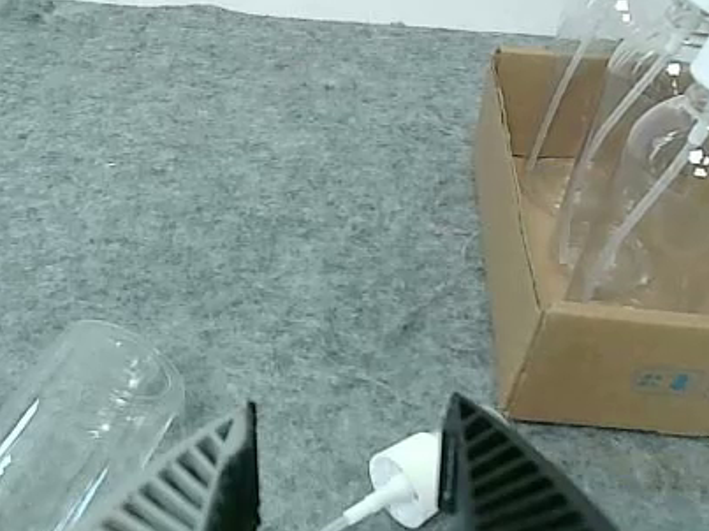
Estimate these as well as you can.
The distance separating the surface at <312, 190> and the surface at <685, 208> is roughly 16.8cm.
Relative to the camera, the surface at <507, 465> sits at a depth of 10.3cm.
The camera's distance to the brown cardboard box at <665, 380> comes out to 24.2cm.
